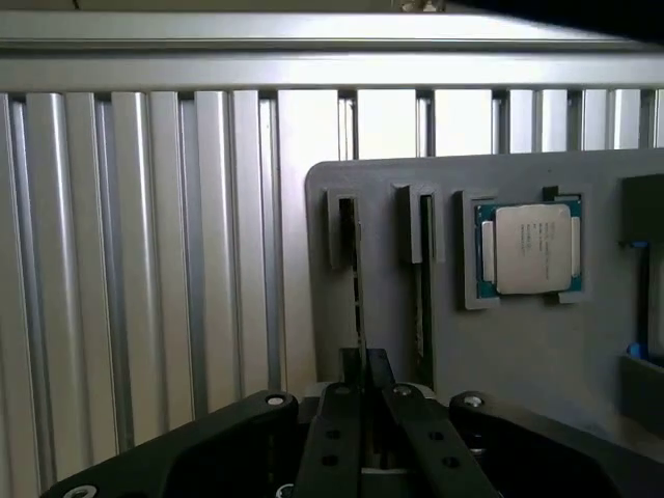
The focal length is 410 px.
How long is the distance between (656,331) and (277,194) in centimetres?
20.1

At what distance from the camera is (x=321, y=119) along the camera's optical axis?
20.4 cm

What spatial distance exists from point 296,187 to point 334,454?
0.145 meters

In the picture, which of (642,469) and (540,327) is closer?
(642,469)

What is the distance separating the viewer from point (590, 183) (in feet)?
0.676

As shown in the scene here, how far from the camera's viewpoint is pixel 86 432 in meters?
0.207

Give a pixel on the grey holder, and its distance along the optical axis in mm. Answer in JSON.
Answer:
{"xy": [519, 353], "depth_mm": 210}

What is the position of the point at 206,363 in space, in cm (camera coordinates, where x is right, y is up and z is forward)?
(-6.4, -5.6, 20.9)

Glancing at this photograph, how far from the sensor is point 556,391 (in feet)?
0.697

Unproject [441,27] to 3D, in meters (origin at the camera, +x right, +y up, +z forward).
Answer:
(0.055, 0.113, 0.203)

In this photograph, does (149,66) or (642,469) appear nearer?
(642,469)

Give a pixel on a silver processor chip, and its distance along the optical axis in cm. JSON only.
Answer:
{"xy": [527, 247], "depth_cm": 19.1}

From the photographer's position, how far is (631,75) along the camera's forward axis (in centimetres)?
21.2

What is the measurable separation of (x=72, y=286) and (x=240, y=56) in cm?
14.2

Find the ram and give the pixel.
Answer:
(359, 296)

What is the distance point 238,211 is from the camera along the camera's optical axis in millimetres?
205

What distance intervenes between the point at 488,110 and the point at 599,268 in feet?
0.327

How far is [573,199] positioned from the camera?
0.195 meters

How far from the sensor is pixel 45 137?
196 mm

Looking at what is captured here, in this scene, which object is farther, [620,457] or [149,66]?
[149,66]
